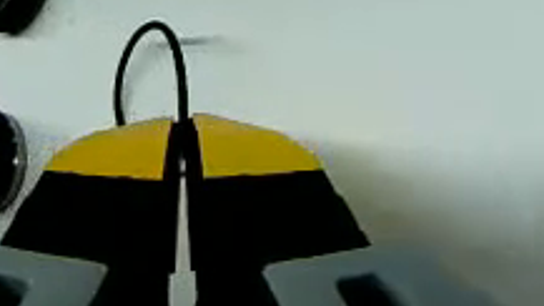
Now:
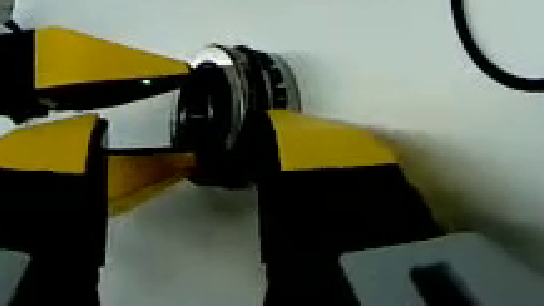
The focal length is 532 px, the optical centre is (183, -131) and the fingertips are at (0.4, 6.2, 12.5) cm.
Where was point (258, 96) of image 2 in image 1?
[0, 146]
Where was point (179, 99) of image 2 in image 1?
out of view
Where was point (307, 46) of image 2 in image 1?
[37, 114]
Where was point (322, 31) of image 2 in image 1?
[48, 109]
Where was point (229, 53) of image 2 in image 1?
out of view
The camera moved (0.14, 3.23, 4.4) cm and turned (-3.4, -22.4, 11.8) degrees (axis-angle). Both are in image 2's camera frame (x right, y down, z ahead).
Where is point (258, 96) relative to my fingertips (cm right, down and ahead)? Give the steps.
In image 1: (0, 146)
Lens distortion: too large to triangulate
Estimated depth ≈ 12.7 cm
Right of the camera ≈ 1.9 cm
Down from the camera ≈ 5.8 cm
Offset = (right, down, depth) − fingertips = (1.9, 5.8, 12.7) − (0.4, 6.2, 12.5) = (1.5, -0.4, 0.2) cm
Would the fingertips close on that exact spot? yes
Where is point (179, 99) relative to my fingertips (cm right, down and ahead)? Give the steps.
In image 1: out of view, so can't triangulate
Estimated depth ≈ 14.5 cm
Right of the camera ≈ -0.1 cm
Down from the camera ≈ 6.7 cm
Offset = (right, down, depth) − fingertips = (-0.1, 6.7, 14.5) − (0.4, 6.2, 12.5) = (-0.5, 0.5, 2.0) cm
Would the fingertips close on that exact spot? no
